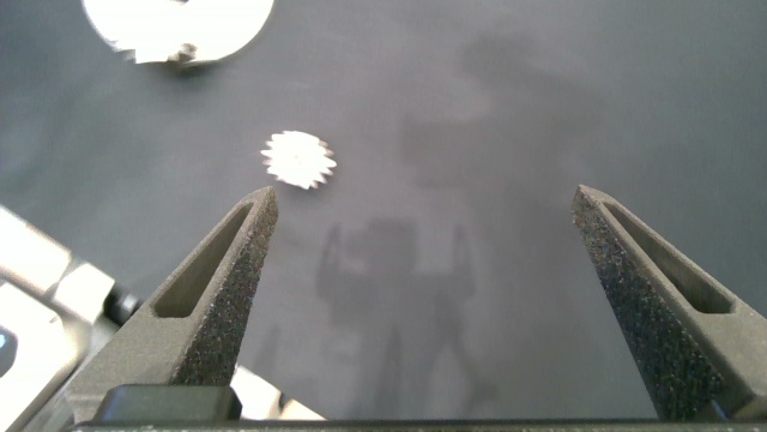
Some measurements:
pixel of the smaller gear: 300,159
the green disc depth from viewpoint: not in view
